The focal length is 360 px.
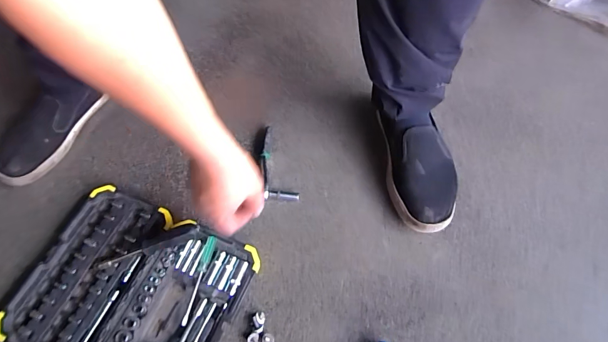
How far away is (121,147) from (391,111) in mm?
499

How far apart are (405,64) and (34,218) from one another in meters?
0.667

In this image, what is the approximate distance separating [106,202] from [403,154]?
0.510 metres

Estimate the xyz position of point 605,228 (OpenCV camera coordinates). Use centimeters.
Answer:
(50.0, 9.6, 60.6)

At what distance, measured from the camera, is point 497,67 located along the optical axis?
790 mm

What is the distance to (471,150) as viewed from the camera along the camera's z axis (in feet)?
2.226

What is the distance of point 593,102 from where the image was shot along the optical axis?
0.744 meters

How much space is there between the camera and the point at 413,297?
0.552 m

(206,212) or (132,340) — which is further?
(132,340)

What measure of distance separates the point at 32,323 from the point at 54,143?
0.986 ft

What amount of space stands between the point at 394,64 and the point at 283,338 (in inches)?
16.57

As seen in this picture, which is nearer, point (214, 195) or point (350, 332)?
point (214, 195)

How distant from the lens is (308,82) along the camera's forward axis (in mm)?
754

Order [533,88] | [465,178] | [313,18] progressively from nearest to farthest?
[465,178]
[533,88]
[313,18]

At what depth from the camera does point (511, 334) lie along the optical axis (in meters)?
0.527

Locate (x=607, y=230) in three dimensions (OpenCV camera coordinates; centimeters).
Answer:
(50.0, 9.7, 60.4)

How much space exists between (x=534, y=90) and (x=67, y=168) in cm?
94.4

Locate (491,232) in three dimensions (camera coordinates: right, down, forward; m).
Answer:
(0.310, 0.100, 0.599)

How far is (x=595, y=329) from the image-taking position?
1.742ft

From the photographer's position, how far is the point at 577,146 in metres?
0.684

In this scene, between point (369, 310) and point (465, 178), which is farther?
point (465, 178)

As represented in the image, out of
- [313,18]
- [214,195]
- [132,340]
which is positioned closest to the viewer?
[214,195]

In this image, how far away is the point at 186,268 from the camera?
0.544 meters
